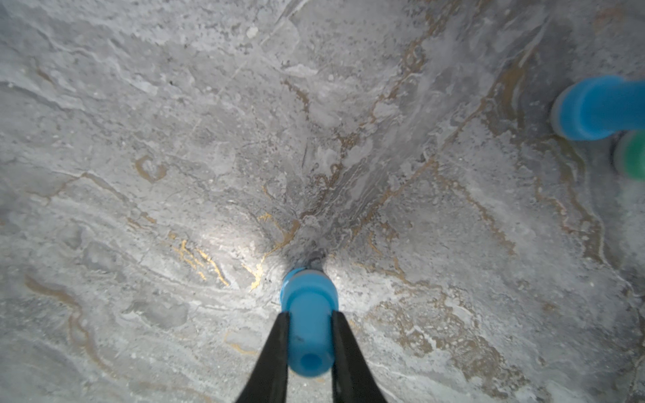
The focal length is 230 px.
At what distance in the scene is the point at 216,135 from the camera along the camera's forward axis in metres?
0.110

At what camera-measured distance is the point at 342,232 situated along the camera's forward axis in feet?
0.404

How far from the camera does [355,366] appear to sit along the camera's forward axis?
0.065 m

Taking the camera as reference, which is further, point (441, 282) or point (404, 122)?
point (441, 282)

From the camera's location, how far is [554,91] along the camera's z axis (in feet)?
0.365

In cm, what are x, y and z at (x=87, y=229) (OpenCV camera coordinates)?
(-11.7, 1.6, 11.8)

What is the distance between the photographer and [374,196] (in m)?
0.120

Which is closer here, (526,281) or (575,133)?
(575,133)

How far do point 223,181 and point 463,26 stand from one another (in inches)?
5.22

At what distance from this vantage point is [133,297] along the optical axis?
12.7cm

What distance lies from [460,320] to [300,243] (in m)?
0.109

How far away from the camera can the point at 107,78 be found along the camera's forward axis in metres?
0.103

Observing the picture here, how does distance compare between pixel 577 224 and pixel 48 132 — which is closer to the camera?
pixel 48 132

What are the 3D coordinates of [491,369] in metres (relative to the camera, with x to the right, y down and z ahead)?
(0.118, 0.106, 0.148)

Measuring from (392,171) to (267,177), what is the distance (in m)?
0.065

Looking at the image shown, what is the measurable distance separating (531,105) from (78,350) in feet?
0.914

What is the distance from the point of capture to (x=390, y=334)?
0.456 ft

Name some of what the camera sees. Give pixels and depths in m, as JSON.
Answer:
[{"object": "blue stamp", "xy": [309, 334], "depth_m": 0.078}]
